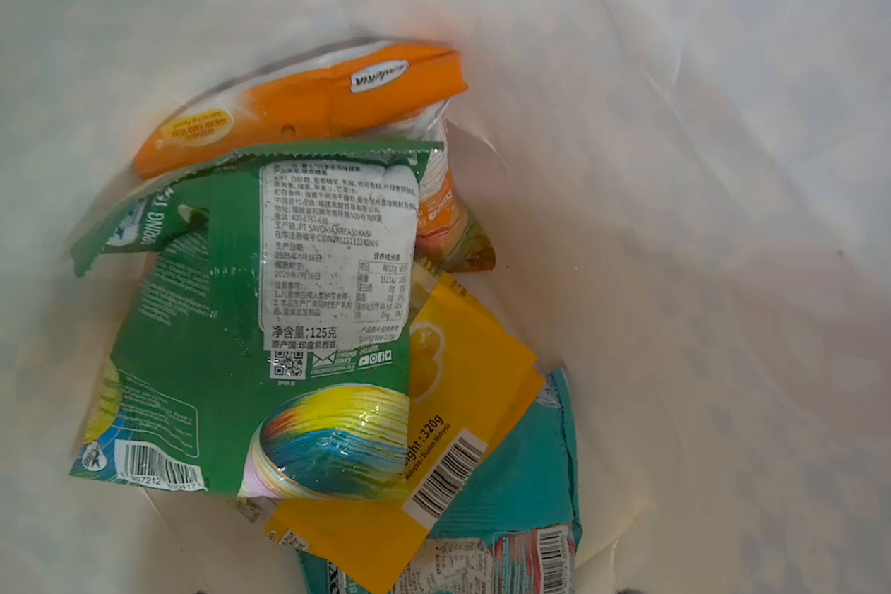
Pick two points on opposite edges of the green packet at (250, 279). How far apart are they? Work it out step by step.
Real span ≈ 11.8 cm
Edge pixels: (239, 494), (257, 147)
Apparent span = √((257 - 239)² + (494 - 147)²) = 347 px
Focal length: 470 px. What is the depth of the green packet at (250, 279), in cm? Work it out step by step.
Depth = focal length × real span / apparent span = 470 × 11.8 / 347 = 16.0 cm
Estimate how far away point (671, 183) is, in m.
0.140
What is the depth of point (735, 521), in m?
0.182
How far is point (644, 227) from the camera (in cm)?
16.2
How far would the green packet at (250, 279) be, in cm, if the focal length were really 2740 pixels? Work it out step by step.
Depth = focal length × real span / apparent span = 2740 × 11.8 / 347 = 93.2 cm
